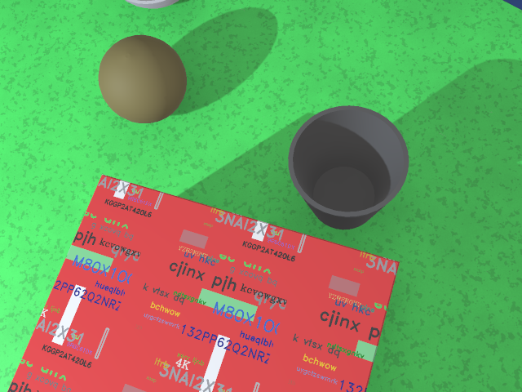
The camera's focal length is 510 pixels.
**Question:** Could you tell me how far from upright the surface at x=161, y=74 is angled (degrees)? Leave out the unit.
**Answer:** 41

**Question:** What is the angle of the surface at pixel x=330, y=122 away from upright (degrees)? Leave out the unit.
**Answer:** 9

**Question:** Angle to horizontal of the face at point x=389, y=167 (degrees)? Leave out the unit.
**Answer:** 81

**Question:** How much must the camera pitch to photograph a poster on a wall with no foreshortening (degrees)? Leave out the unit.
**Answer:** 71

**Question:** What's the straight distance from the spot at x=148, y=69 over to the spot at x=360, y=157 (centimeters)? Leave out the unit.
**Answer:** 16.5

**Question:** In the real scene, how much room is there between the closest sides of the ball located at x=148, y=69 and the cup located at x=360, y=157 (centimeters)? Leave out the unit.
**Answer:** 11.0

